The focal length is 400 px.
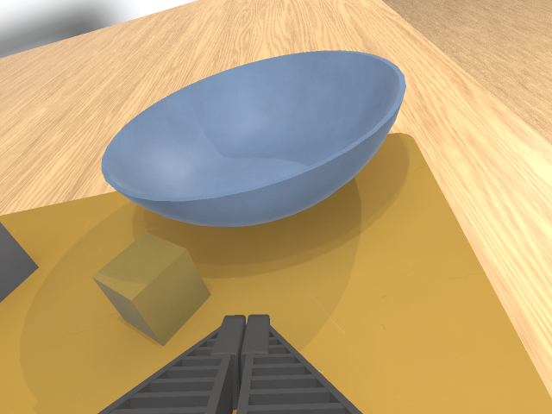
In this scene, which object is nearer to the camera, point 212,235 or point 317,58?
point 212,235

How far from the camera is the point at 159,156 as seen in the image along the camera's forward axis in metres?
0.279

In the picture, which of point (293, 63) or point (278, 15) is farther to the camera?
point (278, 15)

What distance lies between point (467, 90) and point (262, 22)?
1.525 ft

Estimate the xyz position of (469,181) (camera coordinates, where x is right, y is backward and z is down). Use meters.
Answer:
(0.107, -0.223, -0.014)

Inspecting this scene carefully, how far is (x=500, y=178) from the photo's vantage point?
21.8 centimetres

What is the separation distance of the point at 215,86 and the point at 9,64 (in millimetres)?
1024

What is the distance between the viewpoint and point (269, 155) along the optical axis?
0.290m

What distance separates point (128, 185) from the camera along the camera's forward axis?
0.755ft

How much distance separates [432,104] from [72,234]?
0.278m

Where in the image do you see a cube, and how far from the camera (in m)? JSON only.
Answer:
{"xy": [153, 286], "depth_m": 0.171}

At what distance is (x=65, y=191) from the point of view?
34.5 cm

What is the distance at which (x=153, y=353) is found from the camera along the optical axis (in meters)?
0.181

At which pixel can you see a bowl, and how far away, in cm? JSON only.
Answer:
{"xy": [257, 138], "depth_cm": 31.0}

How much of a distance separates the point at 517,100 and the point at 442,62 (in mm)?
1862

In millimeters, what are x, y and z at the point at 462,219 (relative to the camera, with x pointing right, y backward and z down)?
(94, -201, 6)

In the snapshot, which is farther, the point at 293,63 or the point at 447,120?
the point at 293,63

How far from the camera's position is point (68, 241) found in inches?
10.82

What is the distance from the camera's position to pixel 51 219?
0.306m
